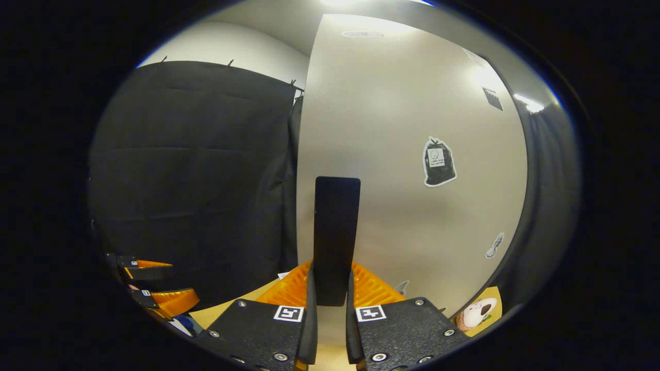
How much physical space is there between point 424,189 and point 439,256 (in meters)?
0.09

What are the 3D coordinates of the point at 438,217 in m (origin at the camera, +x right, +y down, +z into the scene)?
(0.105, 0.031, 0.135)

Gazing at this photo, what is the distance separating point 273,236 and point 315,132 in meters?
0.60

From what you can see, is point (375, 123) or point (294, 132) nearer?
point (375, 123)

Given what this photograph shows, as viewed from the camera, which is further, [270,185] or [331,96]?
[270,185]

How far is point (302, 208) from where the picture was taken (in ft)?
0.48

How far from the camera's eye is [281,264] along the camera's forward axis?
0.63 meters

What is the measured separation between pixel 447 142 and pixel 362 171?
9.7cm

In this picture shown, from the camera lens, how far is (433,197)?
0.14 metres

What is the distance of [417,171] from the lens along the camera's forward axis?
0.440 ft

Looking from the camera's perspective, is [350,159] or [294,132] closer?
[350,159]

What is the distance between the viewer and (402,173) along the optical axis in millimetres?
136

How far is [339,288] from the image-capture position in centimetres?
11.8

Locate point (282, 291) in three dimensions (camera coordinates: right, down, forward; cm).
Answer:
(-3.1, 7.4, 8.4)

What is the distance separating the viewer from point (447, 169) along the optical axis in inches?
5.20

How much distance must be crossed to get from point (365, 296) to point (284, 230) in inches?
23.76

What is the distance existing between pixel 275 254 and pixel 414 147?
685 mm

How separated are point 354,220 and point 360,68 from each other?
169mm

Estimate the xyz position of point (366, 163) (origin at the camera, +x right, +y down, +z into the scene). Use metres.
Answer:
(0.031, -0.025, 0.139)

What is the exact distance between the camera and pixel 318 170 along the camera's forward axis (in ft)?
0.46

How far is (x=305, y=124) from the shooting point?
0.14 meters
